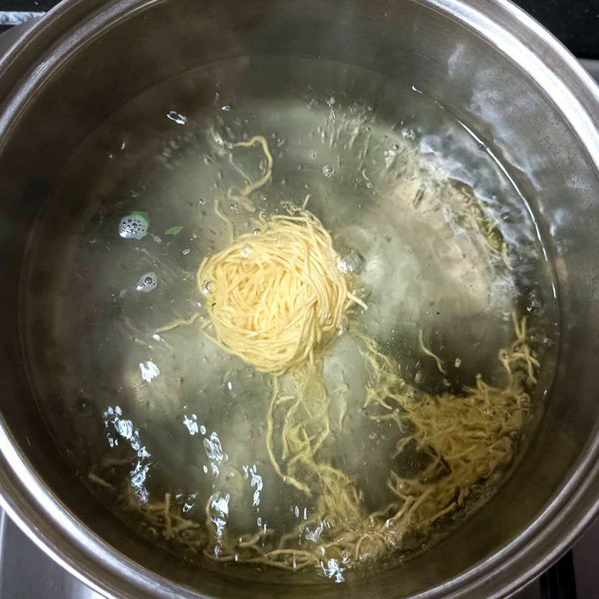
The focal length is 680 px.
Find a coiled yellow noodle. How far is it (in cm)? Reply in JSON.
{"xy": [276, 294], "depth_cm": 26.5}
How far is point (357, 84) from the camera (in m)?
0.276
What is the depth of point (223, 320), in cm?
26.2
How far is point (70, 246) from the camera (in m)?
0.268
